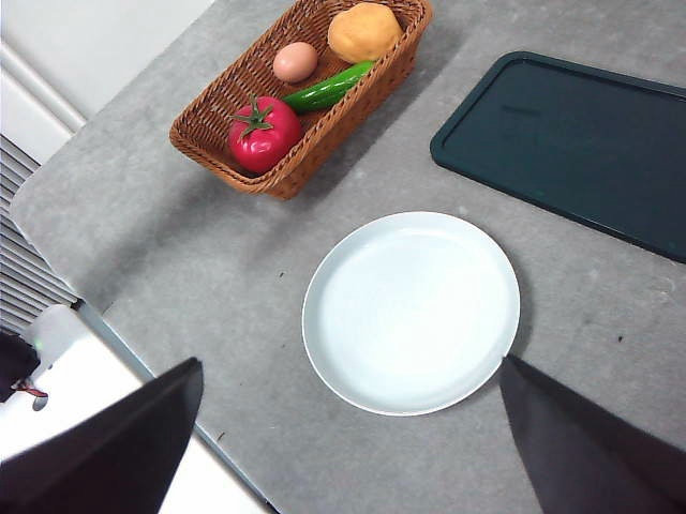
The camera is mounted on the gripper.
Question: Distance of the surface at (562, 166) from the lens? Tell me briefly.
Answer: 43.6 cm from the camera.

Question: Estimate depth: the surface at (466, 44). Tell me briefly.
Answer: The camera is 56.3 cm from the surface at (466, 44).

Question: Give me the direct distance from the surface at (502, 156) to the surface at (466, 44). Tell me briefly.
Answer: Approximately 18.1 cm.

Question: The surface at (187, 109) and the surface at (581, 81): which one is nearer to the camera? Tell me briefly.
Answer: The surface at (581, 81), I think.

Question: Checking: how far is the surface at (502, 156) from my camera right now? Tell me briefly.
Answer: Its depth is about 46.4 cm.

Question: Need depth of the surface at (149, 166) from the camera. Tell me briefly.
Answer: 65.2 cm from the camera.

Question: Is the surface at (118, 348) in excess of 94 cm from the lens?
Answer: no

